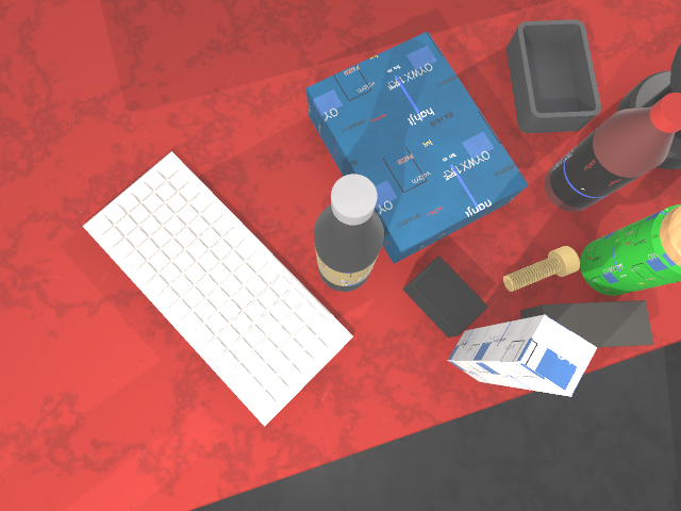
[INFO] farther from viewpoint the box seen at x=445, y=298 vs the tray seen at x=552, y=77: tray
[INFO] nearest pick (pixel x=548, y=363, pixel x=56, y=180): pixel x=548, y=363
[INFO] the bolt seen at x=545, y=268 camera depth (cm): 50.1
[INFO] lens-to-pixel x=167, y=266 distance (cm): 50.4
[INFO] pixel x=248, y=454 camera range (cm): 47.7
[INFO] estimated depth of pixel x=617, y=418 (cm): 134.1
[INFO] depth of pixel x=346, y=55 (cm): 58.1
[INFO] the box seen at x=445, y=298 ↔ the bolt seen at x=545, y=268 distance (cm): 12.5
